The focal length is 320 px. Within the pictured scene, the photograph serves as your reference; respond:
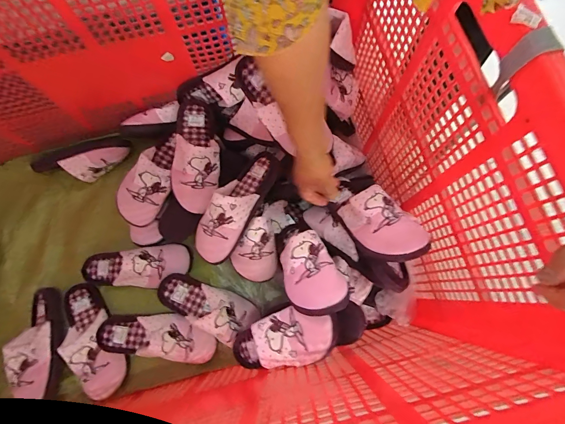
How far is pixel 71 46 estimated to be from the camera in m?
0.57

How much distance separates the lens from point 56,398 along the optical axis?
665 mm

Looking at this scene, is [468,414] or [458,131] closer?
[468,414]

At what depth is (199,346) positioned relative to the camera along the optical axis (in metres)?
0.68

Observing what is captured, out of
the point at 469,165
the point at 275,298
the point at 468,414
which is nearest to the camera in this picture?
the point at 468,414

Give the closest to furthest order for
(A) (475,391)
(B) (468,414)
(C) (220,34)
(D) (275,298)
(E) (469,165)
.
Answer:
(B) (468,414), (A) (475,391), (E) (469,165), (C) (220,34), (D) (275,298)

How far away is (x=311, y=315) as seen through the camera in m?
0.52

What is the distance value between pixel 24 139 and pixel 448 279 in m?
0.92

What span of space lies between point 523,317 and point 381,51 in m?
0.47

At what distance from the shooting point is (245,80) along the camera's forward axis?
2.078 ft

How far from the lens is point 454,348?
0.44 meters

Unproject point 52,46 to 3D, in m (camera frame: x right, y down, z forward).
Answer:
(-0.389, -0.280, 0.546)

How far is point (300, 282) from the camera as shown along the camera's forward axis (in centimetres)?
53.5

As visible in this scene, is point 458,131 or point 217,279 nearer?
point 458,131

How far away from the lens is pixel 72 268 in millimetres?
754

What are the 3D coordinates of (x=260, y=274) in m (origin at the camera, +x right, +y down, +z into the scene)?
(-0.045, 0.128, 0.662)

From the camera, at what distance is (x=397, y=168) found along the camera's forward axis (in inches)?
24.67

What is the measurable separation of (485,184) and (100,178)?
0.81 metres

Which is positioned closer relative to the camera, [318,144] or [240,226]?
[318,144]

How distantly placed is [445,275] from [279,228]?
34.1 centimetres

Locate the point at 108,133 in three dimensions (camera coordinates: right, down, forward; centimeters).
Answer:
(-41.9, -18.9, 77.8)

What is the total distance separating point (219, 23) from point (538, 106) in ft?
1.70

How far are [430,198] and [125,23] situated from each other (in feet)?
1.93
